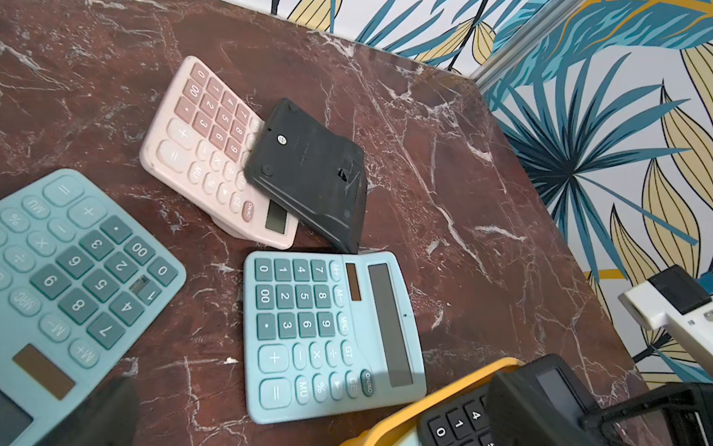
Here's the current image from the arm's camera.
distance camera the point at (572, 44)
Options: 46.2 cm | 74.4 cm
74.4 cm
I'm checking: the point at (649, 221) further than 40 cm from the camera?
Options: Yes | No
Yes
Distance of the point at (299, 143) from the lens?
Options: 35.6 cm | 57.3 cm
35.6 cm
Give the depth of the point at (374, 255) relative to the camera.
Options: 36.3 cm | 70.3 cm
36.3 cm
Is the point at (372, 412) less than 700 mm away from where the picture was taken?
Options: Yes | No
Yes
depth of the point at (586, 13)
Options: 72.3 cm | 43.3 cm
72.3 cm
